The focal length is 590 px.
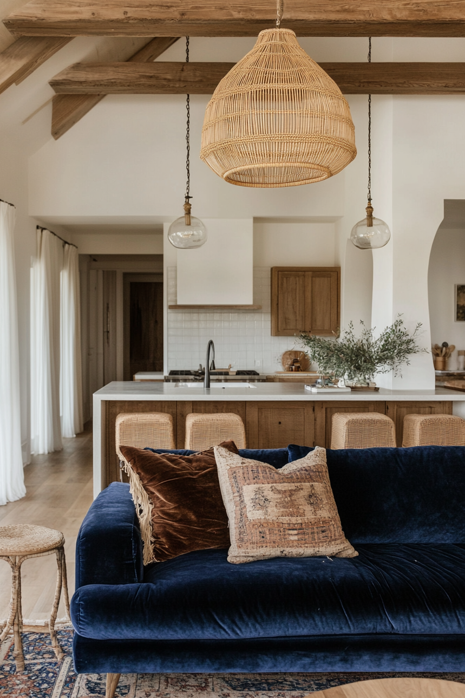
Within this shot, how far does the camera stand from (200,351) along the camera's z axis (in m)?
7.32

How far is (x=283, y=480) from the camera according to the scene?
99.5 inches

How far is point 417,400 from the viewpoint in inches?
172

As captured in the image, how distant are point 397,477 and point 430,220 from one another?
3.14m

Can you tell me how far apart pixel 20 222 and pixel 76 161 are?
1025mm

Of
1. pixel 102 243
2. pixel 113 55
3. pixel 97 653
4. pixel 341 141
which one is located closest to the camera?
pixel 97 653

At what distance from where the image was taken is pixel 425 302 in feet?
16.9

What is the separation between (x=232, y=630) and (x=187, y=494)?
25.9 inches

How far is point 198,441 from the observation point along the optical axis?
157 inches

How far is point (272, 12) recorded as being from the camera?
160 inches

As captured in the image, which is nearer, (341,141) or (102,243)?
(341,141)

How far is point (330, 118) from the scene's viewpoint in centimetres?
245

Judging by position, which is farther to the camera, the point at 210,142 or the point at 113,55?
the point at 113,55

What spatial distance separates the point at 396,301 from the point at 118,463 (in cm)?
272

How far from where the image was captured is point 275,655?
6.94 feet

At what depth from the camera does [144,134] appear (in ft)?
22.0

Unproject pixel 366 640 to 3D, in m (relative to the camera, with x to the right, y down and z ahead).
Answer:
(0.48, 1.05, 2.12)

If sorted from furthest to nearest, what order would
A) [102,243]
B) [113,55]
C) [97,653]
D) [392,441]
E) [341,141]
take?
1. [102,243]
2. [113,55]
3. [392,441]
4. [341,141]
5. [97,653]

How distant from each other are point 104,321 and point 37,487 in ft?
18.0

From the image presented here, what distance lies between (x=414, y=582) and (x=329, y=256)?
5.64 meters

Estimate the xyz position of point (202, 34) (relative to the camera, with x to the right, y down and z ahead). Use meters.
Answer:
(-0.22, -2.27, 4.25)

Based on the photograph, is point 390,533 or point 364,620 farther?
point 390,533

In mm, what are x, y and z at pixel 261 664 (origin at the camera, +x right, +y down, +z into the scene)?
(105, 1127, 2112)
